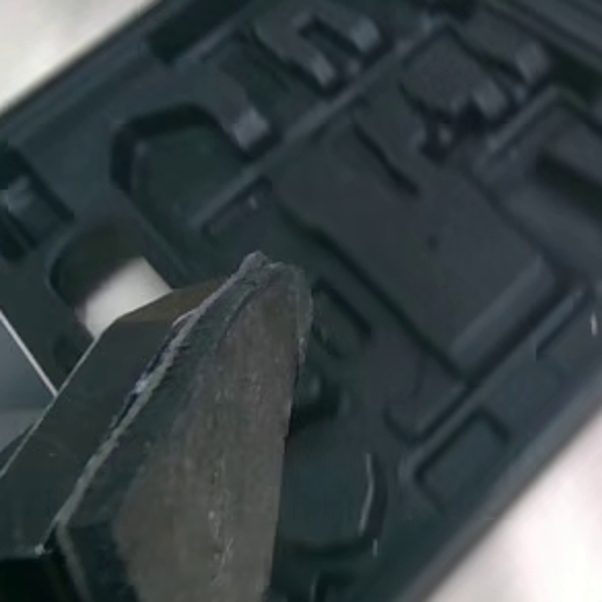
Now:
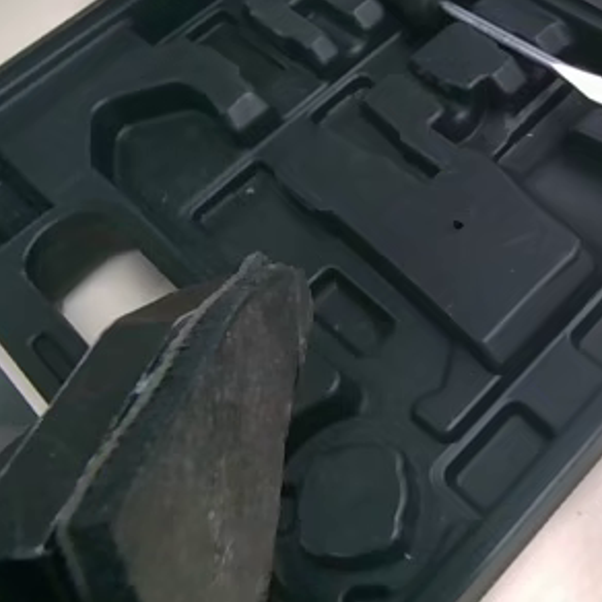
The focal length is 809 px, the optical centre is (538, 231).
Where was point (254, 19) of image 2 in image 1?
[260, 41]
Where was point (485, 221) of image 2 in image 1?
[459, 238]
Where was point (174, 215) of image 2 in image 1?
[184, 226]
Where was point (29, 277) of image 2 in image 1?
[52, 284]
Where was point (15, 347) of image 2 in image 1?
[39, 348]
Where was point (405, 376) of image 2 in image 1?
[381, 381]
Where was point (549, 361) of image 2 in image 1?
[512, 370]
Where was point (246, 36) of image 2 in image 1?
[254, 56]
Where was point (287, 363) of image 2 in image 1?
on the gripper
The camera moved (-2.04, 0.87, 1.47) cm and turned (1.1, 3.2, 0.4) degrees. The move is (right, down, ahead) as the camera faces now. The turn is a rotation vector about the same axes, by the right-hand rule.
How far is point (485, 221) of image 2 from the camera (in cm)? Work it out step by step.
Match in image 1: (459, 238)
Lens distortion: small
With the camera's turn undone = (459, 238) rotated by (-1.1, -3.2, -0.4) degrees = (413, 254)
Parallax in x = 413 - 485 = -72 px
Pixels from centre = 413 - 538 = -125 px
Depth = (focal length · move right - pixels from centre · move ahead) / parallax = (809 · (-2.04) - (-125) · 1.47) / (-72) = (-1650.36 - (-183.75)) / (-72) = -1466.61 / (-72) = 20.4 cm
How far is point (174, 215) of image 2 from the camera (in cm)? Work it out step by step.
Match in image 1: (184, 226)
Lens distortion: small
With the camera's turn undone = (184, 226) rotated by (-1.1, -3.2, -0.4) degrees = (129, 244)
Parallax in x = 129 - 174 = -45 px
Pixels from centre = 129 - 538 = -409 px
Depth = (focal length · move right - pixels from centre · move ahead) / parallax = (809 · (-2.04) - (-409) · 1.47) / (-45) = (-1650.36 - (-601.23)) / (-45) = -1049.13 / (-45) = 23.3 cm
